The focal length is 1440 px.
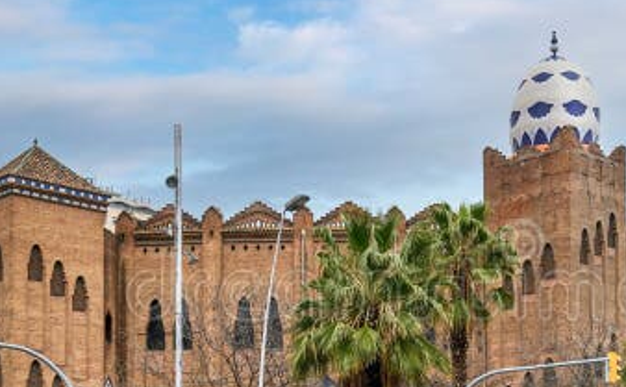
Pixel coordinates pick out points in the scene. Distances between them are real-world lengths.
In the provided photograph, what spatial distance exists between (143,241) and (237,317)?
20.8 feet

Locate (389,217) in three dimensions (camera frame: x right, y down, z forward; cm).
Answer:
(211, 66, 3947)

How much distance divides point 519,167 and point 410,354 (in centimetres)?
3031

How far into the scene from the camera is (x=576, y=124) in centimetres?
6568

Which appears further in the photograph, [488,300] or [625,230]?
[625,230]

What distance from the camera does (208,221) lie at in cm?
6096

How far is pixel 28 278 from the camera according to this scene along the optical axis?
56886 millimetres

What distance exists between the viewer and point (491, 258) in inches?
1651

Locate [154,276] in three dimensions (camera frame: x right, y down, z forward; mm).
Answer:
(-6638, 3514, 61045)

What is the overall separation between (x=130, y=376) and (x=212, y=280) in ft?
16.9

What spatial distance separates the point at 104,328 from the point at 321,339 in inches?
963

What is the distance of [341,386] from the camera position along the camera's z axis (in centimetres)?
3763

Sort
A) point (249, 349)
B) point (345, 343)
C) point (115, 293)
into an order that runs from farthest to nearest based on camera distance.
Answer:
point (115, 293) > point (249, 349) > point (345, 343)

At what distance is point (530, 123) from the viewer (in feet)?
220

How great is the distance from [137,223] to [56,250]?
5386 mm

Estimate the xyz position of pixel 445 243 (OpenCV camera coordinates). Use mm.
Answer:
(3864, 1456, 41945)

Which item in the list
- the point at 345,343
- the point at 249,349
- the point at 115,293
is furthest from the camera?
the point at 115,293

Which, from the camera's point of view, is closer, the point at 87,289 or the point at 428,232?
the point at 428,232

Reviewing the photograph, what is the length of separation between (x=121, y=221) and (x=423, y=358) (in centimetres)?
2731

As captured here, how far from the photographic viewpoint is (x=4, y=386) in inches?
2185

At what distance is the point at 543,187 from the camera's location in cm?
6444

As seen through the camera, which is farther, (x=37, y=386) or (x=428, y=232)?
(x=37, y=386)

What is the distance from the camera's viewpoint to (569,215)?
62.8m
